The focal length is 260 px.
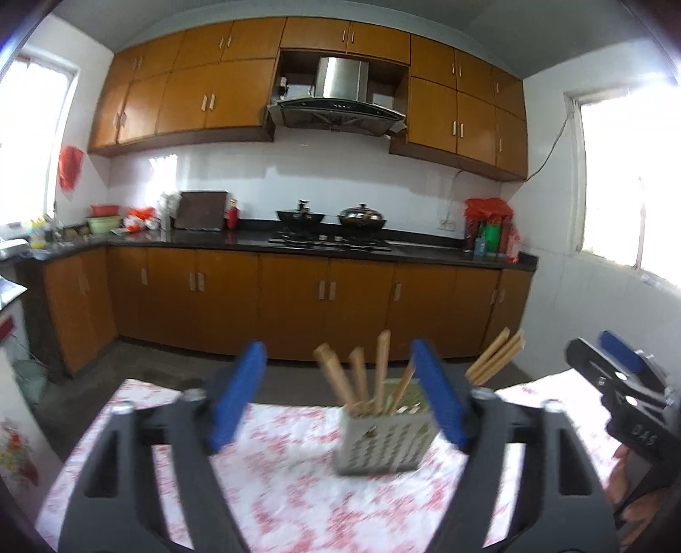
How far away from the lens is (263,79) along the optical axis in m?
1.256

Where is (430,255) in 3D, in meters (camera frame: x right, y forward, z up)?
(0.568, 1.550, 0.137)

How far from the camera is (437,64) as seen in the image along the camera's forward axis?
131.7cm

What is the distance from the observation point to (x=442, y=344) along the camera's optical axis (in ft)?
5.312

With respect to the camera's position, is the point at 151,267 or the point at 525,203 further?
the point at 525,203

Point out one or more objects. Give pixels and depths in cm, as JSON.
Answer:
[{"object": "utensil holder", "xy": [383, 443], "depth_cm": 27.3}, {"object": "floral tablecloth", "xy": [277, 489], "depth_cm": 25.5}]

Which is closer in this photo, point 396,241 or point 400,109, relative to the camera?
point 400,109

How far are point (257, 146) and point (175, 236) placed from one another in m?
0.879

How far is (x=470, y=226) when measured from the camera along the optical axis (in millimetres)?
1901

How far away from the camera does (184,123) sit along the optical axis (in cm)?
126.8

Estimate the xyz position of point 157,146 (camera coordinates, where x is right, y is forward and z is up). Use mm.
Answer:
(-1430, 1500, 1037)

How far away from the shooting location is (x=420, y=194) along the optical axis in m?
1.917

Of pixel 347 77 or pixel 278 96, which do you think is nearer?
pixel 347 77

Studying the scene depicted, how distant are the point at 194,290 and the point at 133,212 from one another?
104.7cm

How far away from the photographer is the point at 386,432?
0.265 metres

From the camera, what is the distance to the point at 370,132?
1.714 meters

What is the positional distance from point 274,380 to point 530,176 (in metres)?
2.385

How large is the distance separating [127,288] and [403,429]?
1784 mm
